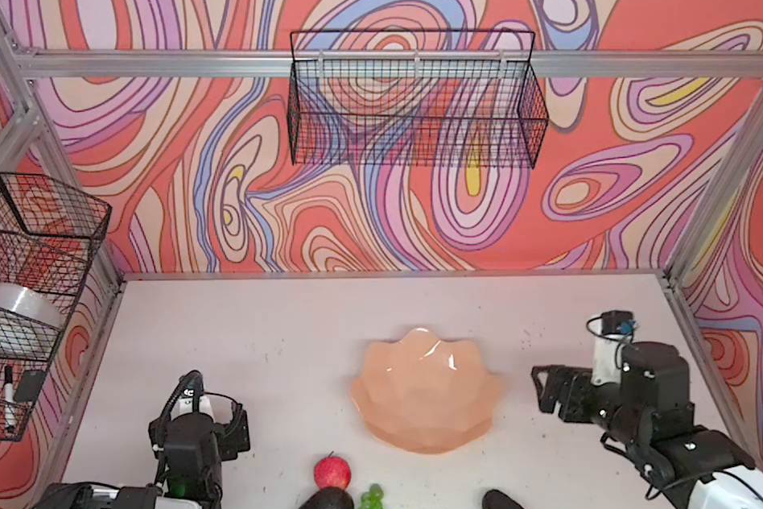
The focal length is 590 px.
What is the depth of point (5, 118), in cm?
91.7
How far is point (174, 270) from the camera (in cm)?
125.9
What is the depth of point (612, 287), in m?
1.267
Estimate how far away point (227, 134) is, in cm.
103.7
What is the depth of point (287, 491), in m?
0.932
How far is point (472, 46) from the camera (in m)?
0.935
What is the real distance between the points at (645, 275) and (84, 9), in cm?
115.2
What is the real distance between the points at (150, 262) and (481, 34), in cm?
78.3
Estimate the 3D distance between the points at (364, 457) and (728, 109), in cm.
85.4
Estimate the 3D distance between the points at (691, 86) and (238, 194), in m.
0.814
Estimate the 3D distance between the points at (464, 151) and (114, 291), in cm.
77.3
